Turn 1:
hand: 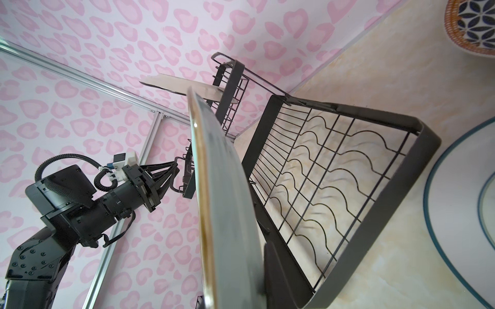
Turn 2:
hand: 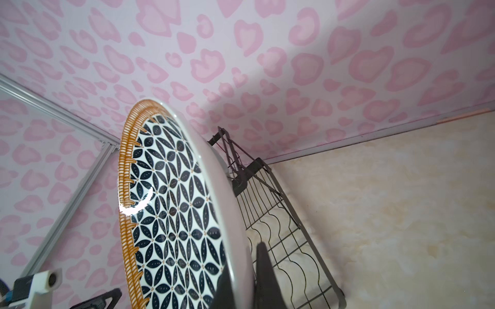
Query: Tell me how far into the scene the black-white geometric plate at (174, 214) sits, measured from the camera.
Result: 170mm
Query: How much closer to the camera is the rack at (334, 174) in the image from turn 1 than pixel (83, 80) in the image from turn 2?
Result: 176mm
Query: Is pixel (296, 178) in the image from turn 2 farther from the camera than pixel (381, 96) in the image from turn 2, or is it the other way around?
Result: Pixel (296, 178) in the image from turn 2
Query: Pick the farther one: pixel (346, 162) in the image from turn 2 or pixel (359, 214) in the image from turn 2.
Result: Pixel (346, 162) in the image from turn 2
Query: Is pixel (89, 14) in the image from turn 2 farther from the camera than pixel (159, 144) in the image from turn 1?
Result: No
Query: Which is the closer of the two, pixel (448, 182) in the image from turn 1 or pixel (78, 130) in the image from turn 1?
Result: Pixel (448, 182) in the image from turn 1
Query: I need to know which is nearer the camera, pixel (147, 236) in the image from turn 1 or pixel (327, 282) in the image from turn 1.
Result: Pixel (327, 282) in the image from turn 1
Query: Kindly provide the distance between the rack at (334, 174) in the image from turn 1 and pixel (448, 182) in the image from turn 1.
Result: 158mm
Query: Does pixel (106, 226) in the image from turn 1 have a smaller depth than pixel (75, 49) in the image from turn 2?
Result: Yes
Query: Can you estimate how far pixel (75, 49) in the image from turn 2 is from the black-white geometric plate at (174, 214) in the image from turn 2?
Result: 549mm
